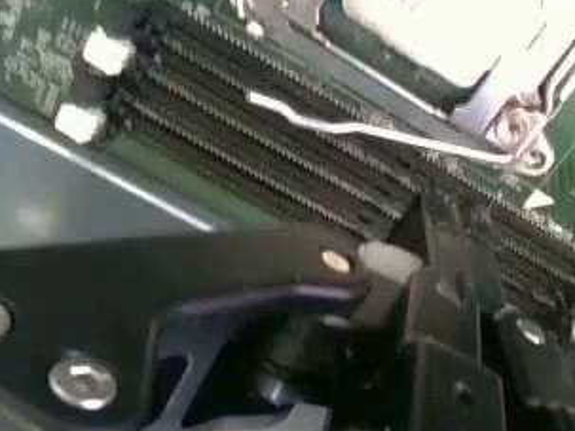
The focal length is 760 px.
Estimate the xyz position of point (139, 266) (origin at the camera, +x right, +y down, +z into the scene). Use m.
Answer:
(-0.017, 0.006, 0.091)

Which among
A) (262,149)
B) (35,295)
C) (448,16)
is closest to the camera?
(35,295)

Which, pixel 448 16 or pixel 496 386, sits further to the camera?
pixel 448 16

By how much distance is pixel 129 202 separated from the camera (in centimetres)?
21.2

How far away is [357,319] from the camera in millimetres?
108

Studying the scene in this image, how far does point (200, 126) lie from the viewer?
20.7cm

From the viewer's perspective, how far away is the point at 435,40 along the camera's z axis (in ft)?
0.591

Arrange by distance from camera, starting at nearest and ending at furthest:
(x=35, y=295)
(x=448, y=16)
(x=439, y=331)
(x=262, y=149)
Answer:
(x=35, y=295), (x=439, y=331), (x=448, y=16), (x=262, y=149)

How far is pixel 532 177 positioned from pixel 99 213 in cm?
11.7

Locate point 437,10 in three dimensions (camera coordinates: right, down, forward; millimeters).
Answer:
(35, -48, 177)

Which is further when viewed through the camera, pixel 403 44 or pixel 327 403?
pixel 403 44

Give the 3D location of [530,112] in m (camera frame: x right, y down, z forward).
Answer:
(0.061, -0.026, 0.187)

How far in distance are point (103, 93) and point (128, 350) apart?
0.412ft

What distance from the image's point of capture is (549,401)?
0.099m

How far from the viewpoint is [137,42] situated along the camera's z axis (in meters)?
0.188

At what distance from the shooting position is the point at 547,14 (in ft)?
0.571

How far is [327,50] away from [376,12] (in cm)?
1.7

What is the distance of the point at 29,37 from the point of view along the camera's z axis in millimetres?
206

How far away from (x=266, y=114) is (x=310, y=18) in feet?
0.098

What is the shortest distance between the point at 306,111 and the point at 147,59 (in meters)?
0.041

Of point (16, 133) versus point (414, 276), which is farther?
point (16, 133)

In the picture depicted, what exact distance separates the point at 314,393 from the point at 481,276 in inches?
1.58

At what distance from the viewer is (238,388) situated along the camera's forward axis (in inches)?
4.12
